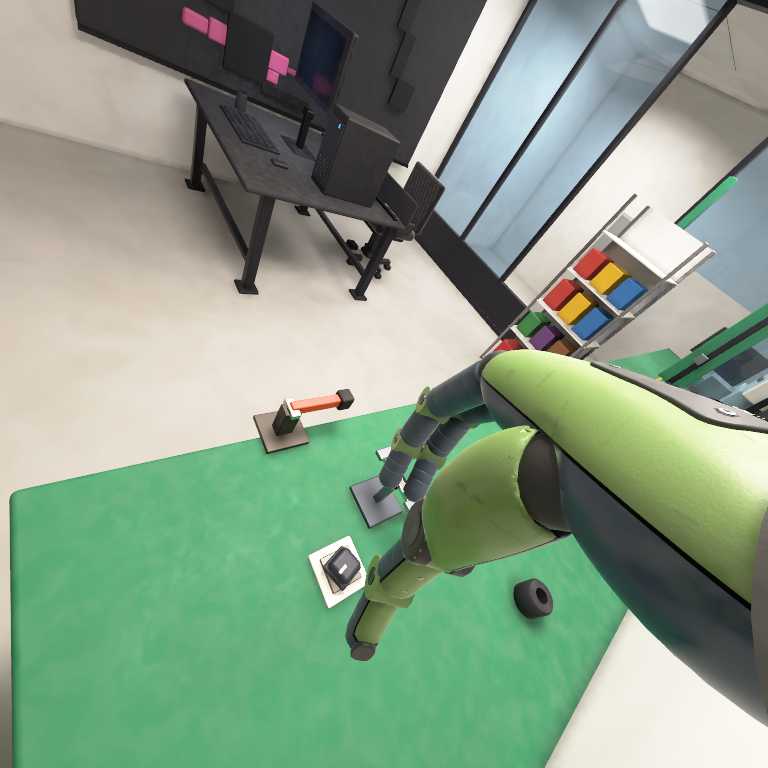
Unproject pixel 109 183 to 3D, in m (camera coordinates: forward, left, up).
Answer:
(2.478, 2.017, 1.473)

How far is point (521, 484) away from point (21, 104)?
3.929m

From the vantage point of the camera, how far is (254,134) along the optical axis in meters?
2.318

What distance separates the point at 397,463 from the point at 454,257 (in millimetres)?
4521

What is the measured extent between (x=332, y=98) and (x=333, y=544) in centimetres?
266.9

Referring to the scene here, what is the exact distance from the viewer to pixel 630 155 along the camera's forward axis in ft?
15.191

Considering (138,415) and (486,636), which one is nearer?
(486,636)

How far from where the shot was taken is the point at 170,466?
2.249 ft

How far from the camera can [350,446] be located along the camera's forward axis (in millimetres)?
924

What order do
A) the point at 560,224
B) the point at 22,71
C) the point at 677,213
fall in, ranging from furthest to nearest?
1. the point at 560,224
2. the point at 677,213
3. the point at 22,71

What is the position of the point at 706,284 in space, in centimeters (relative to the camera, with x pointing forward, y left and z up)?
(404.8, -386.9, 119.4)

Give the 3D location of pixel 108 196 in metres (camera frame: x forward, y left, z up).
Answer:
(2.385, 1.947, 1.325)

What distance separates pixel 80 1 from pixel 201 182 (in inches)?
45.19

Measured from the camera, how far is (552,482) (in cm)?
7.1

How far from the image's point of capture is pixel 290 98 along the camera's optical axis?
292.6 centimetres

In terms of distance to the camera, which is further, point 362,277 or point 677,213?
point 677,213

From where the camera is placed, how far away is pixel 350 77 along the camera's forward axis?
10.011 ft

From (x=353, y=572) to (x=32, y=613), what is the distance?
19.08 inches

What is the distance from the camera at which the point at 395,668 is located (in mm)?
645

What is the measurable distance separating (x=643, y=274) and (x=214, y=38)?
366.9 cm

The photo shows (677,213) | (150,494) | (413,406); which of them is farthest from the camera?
(677,213)

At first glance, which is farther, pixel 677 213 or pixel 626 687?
pixel 677 213

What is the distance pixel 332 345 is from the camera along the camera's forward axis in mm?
2487
